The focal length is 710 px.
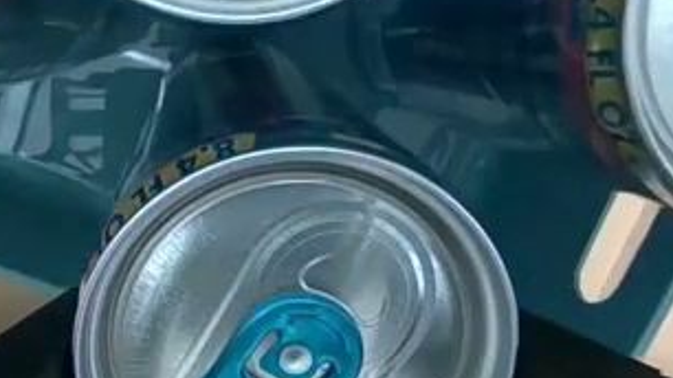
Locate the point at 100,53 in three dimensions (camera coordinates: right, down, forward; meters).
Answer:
(-0.068, -0.039, 0.197)

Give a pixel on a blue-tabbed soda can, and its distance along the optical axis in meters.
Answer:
(291, 352), 0.081 meters

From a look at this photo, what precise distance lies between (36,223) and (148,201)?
0.418ft

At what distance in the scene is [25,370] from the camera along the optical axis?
0.07 meters

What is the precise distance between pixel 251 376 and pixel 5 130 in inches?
5.97

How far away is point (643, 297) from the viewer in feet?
0.54

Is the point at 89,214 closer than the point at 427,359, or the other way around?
the point at 427,359

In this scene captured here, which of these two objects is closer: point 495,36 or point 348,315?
point 348,315

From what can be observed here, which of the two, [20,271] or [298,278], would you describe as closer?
[298,278]

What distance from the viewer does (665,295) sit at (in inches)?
6.26

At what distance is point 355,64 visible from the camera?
210 mm

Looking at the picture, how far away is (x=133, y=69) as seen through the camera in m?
0.20

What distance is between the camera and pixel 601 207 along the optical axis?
7.18 inches

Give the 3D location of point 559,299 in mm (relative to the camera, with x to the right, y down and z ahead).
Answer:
(53, 27, 184)

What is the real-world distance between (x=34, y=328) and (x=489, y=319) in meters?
0.05

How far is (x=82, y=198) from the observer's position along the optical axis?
205mm

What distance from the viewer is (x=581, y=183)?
0.19 m

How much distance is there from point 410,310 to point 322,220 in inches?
0.60
